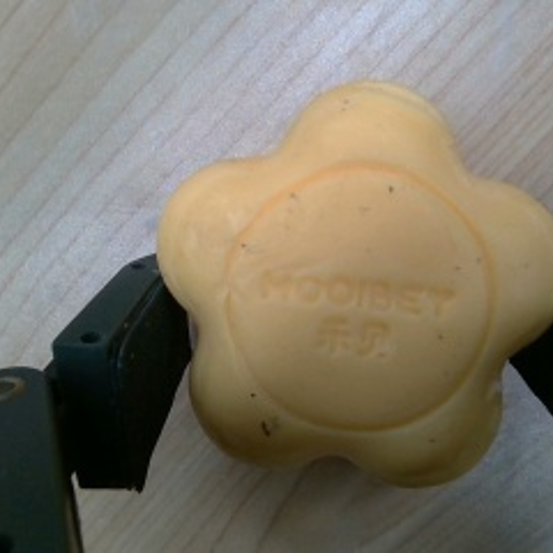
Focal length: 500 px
**Question:** Can you estimate how wide the yellow flower-shaped soap bar actually is? (in mm) Tell me briefly.
**Answer:** About 52 millimetres, judging by the image.

**Question:** Give me the depth of the yellow flower-shaped soap bar. (in mm) Answer in a sentence.
**Answer:** It's roughly 59 millimetres from the lens.

